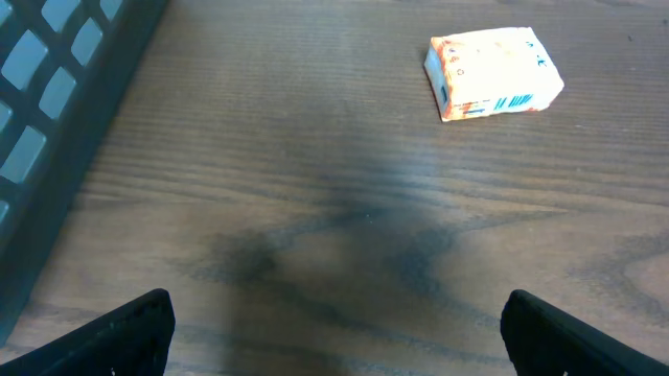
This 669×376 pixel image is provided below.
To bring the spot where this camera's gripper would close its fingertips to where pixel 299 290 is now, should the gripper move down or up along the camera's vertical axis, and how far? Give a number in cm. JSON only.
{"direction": "down", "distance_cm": 2.2}

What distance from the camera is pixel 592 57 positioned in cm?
24.9

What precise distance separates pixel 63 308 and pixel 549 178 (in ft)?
0.949

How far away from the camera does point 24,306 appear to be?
7.10 inches

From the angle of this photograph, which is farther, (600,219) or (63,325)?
(600,219)

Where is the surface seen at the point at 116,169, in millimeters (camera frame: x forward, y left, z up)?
(213, 139, 12)

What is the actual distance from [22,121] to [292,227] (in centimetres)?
14.0

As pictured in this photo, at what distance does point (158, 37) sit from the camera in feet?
0.850

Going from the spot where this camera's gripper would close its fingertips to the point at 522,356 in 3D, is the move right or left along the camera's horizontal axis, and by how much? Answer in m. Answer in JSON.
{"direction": "right", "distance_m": 0.048}

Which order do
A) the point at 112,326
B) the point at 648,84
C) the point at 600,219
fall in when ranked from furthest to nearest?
the point at 648,84, the point at 600,219, the point at 112,326

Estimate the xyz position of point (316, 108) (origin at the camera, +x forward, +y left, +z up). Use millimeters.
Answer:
(231, 14, 55)

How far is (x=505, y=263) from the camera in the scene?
189mm

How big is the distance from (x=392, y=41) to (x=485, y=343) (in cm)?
21.1

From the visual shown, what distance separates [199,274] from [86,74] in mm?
134

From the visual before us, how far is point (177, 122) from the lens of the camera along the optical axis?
227 millimetres

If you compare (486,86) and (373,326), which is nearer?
(373,326)

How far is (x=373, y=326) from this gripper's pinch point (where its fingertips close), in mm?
91

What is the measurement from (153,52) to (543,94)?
0.274 m

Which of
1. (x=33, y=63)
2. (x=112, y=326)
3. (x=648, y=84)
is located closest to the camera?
(x=112, y=326)

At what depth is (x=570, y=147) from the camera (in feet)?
0.716

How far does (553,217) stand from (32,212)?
0.290 m

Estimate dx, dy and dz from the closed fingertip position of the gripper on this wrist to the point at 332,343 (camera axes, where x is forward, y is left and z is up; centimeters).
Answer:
(7.8, 0.1, -4.5)

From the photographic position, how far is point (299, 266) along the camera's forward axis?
18.9cm

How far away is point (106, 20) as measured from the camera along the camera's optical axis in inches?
8.00

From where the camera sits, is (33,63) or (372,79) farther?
(372,79)

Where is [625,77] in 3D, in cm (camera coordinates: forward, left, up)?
(24.1, -20.7, 8.0)

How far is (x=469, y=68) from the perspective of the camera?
0.209 m
